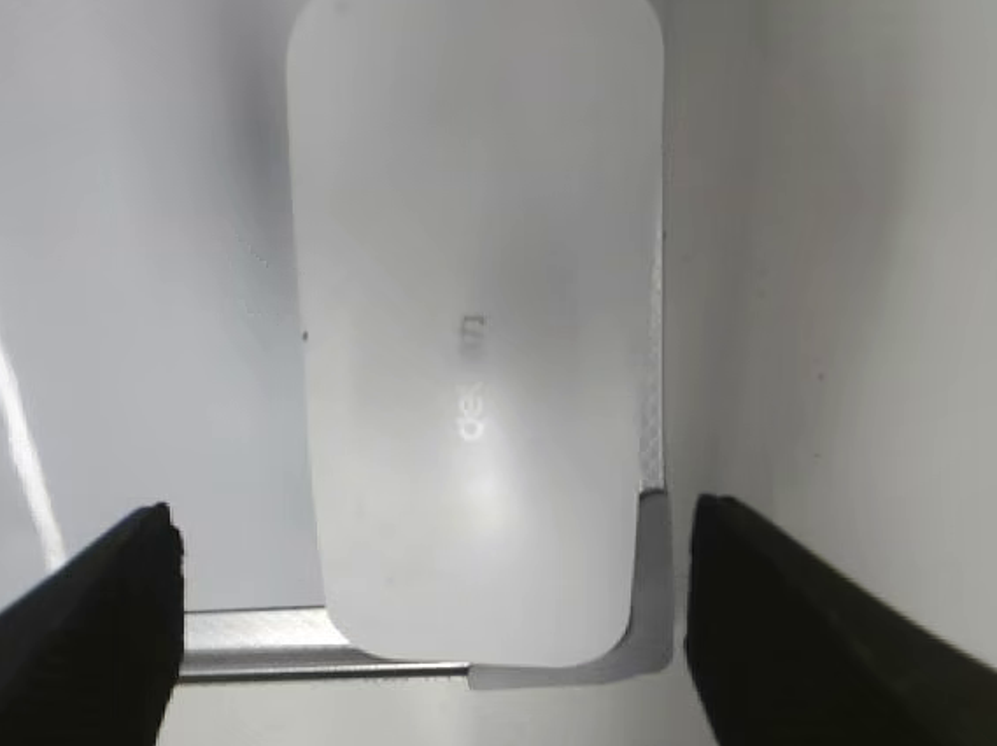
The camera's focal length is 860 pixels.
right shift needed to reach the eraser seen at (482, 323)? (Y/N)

Y

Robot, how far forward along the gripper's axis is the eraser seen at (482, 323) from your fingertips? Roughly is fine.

Estimated 5 cm.

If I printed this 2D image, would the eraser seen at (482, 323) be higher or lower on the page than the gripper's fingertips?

In the 2D image, the eraser seen at (482, 323) appears higher than the gripper's fingertips.

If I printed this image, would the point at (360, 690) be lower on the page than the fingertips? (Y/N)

Y.

